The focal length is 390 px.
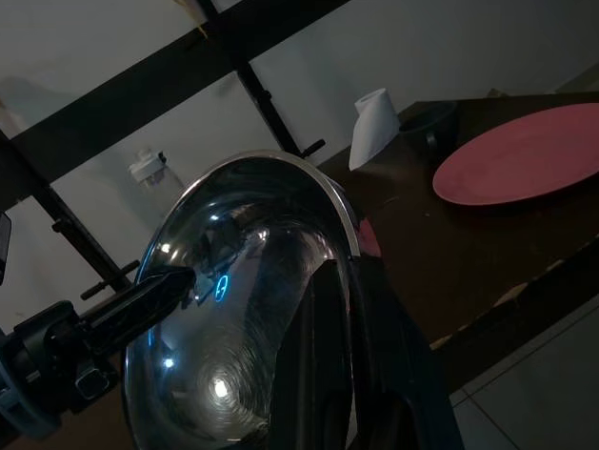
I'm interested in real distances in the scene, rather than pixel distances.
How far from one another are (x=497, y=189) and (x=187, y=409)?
1.223 feet

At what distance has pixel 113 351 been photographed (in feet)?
0.679

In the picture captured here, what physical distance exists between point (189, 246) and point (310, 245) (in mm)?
80

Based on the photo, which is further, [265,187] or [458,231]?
[458,231]

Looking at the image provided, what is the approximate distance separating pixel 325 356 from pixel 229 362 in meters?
0.133

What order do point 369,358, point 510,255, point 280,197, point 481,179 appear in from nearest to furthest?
point 369,358 → point 280,197 → point 510,255 → point 481,179

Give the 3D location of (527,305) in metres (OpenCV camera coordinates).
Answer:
(0.172, 0.061, 0.291)

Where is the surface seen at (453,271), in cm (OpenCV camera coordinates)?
(14.0, 4.2, 35.2)

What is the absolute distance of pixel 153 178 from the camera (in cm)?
71.0

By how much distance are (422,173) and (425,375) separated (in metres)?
0.530

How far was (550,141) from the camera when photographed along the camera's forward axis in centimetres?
43.3

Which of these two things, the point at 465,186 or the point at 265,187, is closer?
the point at 265,187

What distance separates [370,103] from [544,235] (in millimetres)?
501

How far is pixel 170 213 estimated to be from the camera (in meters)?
0.212

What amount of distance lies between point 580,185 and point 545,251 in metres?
0.084

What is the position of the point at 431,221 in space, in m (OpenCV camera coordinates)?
(0.153, -0.004, 0.447)

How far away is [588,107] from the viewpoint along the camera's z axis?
43.3 centimetres

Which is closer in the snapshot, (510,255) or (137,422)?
(137,422)

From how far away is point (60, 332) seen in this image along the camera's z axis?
7.94 inches

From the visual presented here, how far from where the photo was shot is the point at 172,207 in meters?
0.211

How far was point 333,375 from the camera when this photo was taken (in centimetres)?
6.9

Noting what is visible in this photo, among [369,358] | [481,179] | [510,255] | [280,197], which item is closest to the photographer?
[369,358]

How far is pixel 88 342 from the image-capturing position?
8.06 inches
